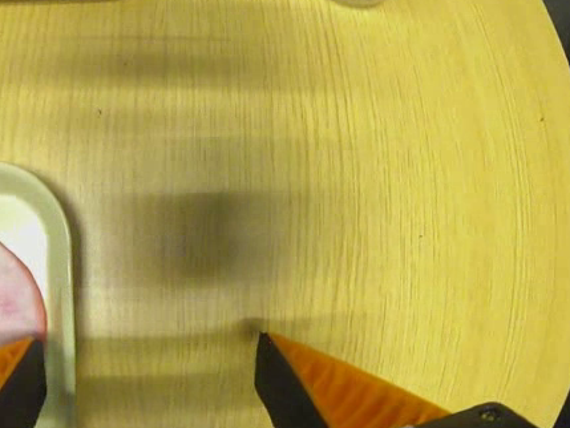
The wooden table at <303, 188> — depth? Reply in plain English.
The estimated depth of the wooden table at <303, 188> from the camera is 17.8 centimetres.
What's the front-to-back distance from the spot at pixel <121, 126> to the spot at pixel <342, 254>, relative to the camera? Reply in plain English.
Compared with the spot at pixel <121, 126>, the spot at pixel <342, 254> is farther from the lens by 2.8 centimetres.
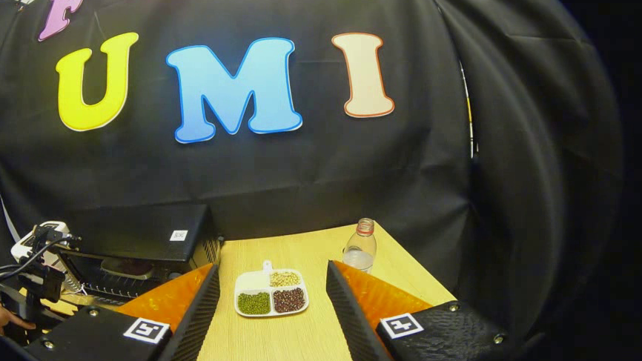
The spot at pixel <468, 150> — depth? Reply in plain English.
The estimated depth of the spot at pixel <468, 150> from the camera is 77.2 centimetres.
What's the front-to-back distance from the spot at pixel <229, 299> to the spot at pixel <318, 133>, relative to the camera? Reply in plain English.
Compared with the spot at pixel <229, 299>, the spot at pixel <318, 133> is farther from the lens by 17.2 centimetres.
